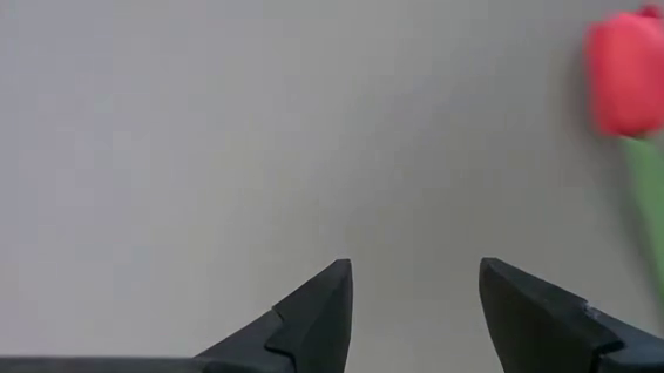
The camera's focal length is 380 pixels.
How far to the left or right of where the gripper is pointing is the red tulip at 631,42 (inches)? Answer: right 3.3 in
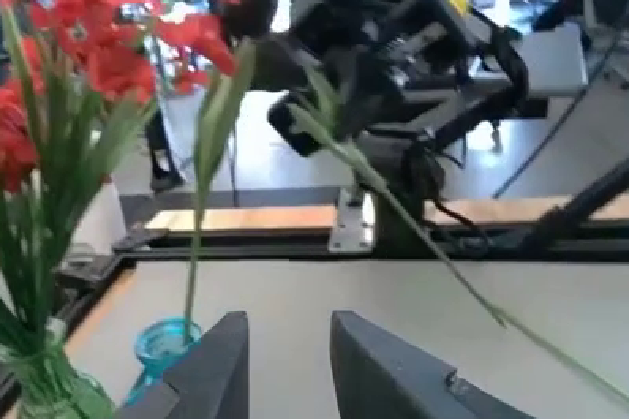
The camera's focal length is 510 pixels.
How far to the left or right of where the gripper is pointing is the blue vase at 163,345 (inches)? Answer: left 2.5 in
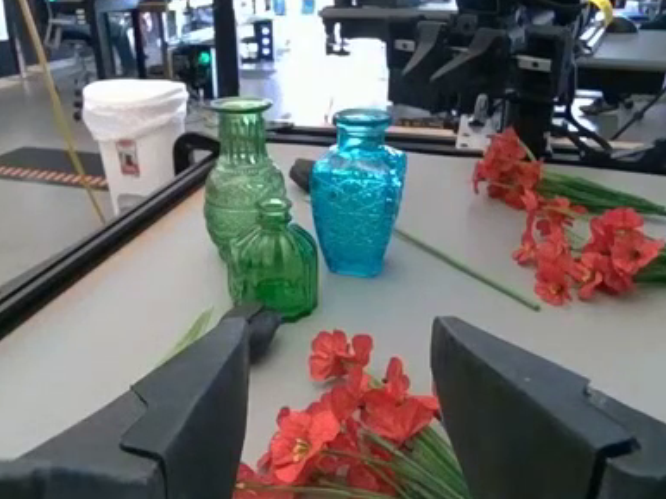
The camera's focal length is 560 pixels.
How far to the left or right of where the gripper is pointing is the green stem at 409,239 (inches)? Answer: right 4.0 in
